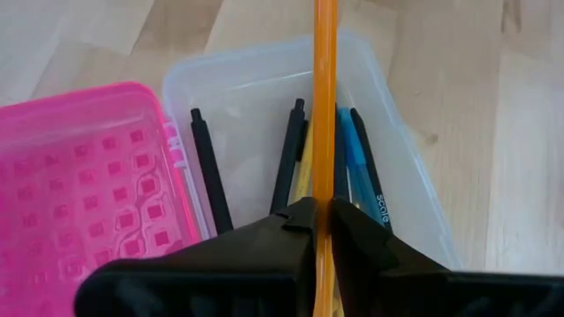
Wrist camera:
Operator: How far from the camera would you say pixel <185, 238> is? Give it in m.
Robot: 0.174 meters.
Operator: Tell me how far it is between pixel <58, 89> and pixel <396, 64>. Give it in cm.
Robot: 24.5 centimeters.
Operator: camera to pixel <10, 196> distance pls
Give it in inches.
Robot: 6.5 inches.
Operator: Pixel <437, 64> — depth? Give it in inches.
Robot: 9.3 inches.
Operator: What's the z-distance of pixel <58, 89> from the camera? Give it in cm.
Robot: 18.8 centimeters.
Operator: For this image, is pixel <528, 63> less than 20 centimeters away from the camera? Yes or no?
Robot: No.
